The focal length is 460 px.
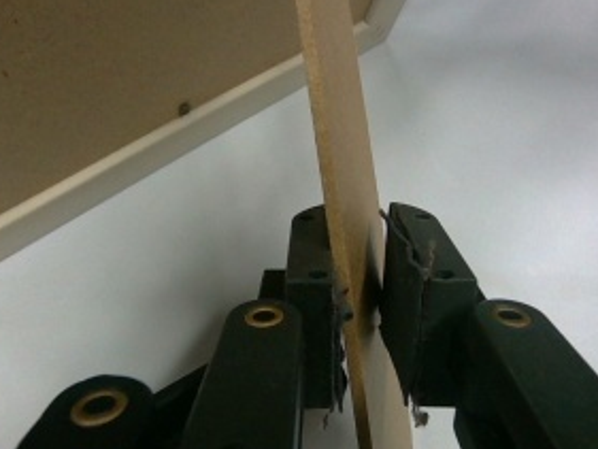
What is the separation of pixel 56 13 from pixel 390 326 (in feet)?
0.403

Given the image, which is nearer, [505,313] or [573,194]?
[505,313]

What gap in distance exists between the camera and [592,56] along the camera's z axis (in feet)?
0.814

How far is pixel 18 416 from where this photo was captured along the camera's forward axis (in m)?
0.151

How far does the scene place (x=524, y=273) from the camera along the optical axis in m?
0.179

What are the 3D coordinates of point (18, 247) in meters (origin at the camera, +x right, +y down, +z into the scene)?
(-0.108, 0.009, 0.181)

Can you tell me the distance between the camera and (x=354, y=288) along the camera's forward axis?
7.9 cm

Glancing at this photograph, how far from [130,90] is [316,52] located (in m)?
0.115

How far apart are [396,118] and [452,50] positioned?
63 mm

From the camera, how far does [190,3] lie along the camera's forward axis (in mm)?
158

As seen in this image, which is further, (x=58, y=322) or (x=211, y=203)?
(x=211, y=203)

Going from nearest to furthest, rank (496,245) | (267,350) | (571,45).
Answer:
(267,350) → (496,245) → (571,45)

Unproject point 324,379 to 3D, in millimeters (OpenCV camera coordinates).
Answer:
(4, 26, 76)

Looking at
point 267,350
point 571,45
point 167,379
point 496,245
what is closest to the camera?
point 267,350

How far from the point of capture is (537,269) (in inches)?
7.10

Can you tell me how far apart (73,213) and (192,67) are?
76 millimetres

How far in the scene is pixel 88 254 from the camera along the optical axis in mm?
182

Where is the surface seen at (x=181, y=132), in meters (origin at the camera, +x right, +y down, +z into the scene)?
(-0.050, -0.039, 0.200)

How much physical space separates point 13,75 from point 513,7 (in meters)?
0.264

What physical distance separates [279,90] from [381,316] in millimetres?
153

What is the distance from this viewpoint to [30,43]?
0.132 m

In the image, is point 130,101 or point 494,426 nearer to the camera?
point 494,426

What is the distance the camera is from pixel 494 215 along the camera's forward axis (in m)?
0.193
